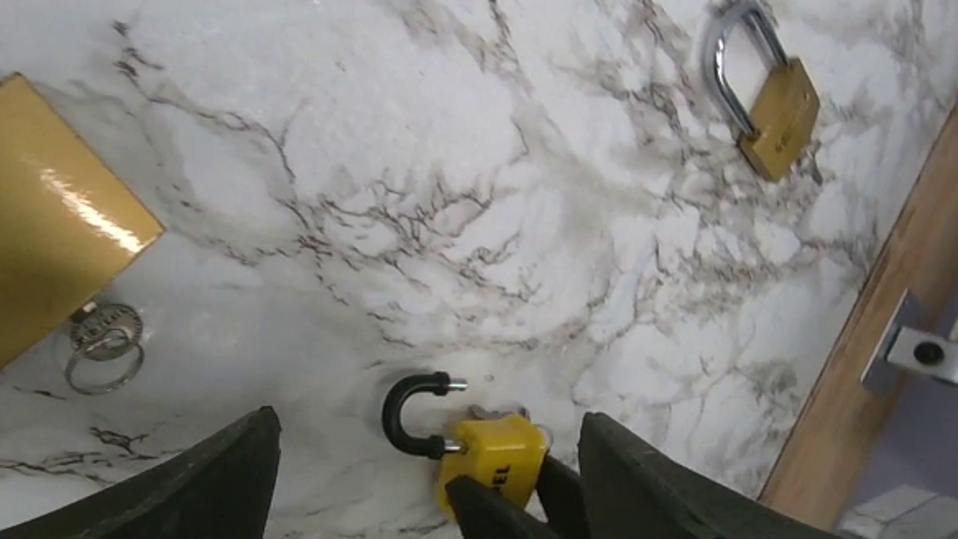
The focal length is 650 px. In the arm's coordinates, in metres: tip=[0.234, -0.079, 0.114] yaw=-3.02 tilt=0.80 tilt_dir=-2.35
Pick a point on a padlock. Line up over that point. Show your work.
Padlock: pixel (778, 125)
Going straight down, the gripper lands at: (253, 309)
Error right in the image ≈ 0.308 m
Error up in the image ≈ 0.045 m
Image right, in the arm's axes = (cos(yaw), sin(yaw)) = (cos(-3.02), sin(-3.02)) = (-0.993, -0.121)
Image up, in the arm's axes = (-sin(yaw), cos(yaw)) = (0.121, -0.993)
Move = error right · image right + error up · image up = 0.308 · (-0.993, -0.121) + 0.045 · (0.121, -0.993) = (-0.300, -0.082) m
Goal = tip + move = (0.234, -0.079) + (-0.300, -0.082) = (-0.066, -0.161) m
Distance to move = √((-0.300)² + (-0.082)²) = 0.311 m
Lined up to begin with (within 0.02 m)? 0.311 ≥ 0.02, so no
